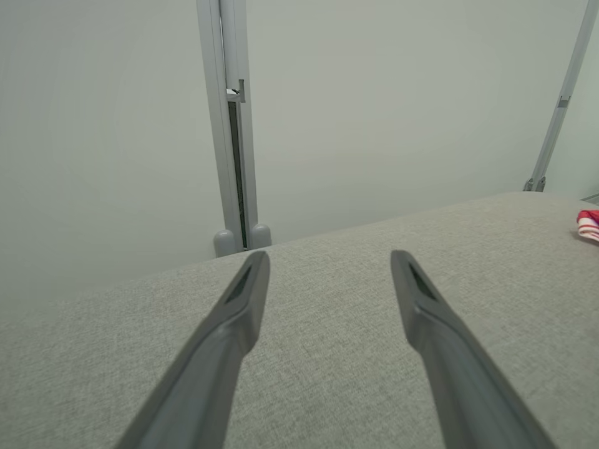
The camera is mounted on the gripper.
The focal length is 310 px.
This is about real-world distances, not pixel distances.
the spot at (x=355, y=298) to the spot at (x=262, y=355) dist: 0.081 m.
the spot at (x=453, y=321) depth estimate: 0.073 m.
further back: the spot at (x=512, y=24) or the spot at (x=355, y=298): The spot at (x=512, y=24).
